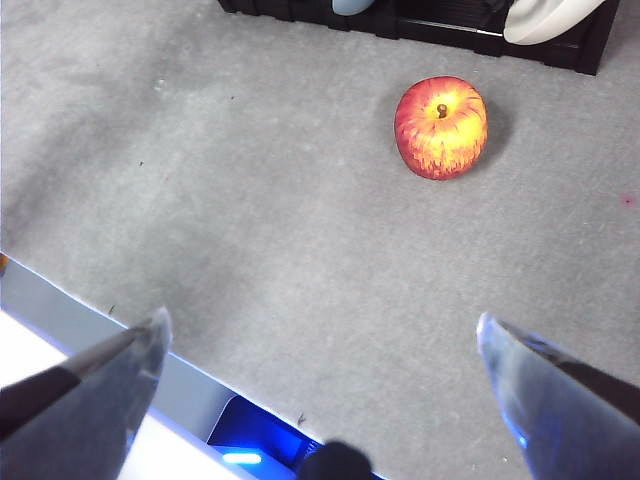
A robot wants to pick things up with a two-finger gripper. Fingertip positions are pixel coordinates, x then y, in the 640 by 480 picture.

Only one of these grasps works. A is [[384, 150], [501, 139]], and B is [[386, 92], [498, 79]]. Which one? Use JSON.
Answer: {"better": "A", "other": "slips"}

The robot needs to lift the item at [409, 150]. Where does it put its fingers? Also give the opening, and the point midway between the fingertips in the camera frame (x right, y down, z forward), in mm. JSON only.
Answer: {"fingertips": [[384, 144], [499, 121]], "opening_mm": 89, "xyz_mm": [88, -83, 356]}

